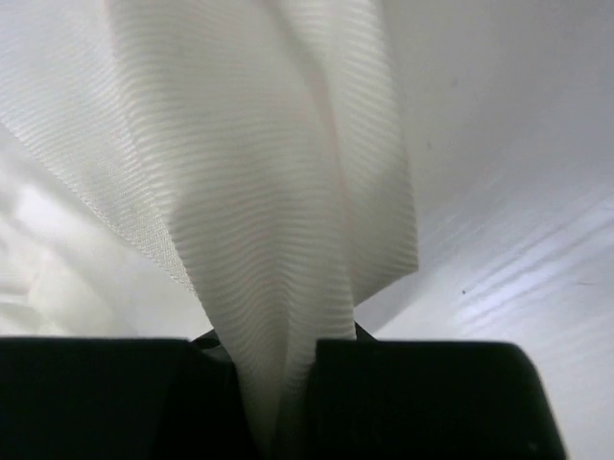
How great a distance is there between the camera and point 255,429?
0.064 m

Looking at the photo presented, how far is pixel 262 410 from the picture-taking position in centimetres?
6.0

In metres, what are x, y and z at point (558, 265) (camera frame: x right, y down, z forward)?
(0.088, 0.014, 0.135)

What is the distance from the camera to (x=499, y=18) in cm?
11.3

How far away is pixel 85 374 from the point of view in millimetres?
32

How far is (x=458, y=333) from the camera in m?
0.167

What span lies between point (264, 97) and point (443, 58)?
2.42 inches

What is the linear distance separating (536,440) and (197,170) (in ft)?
0.342

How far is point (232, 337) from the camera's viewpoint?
0.080 metres

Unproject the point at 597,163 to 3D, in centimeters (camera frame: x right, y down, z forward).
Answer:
(8.9, -2.0, 11.7)

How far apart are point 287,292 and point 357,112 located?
72mm

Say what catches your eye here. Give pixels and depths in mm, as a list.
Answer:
- clothing [258,192]: 112 mm

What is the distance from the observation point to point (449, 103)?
5.10 inches

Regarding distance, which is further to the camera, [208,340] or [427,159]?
[427,159]

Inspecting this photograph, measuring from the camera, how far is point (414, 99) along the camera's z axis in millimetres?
134

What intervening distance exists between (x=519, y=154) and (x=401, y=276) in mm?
68

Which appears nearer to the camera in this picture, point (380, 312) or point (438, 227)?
point (438, 227)

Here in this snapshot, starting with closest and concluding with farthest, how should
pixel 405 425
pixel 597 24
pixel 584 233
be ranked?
1. pixel 405 425
2. pixel 597 24
3. pixel 584 233
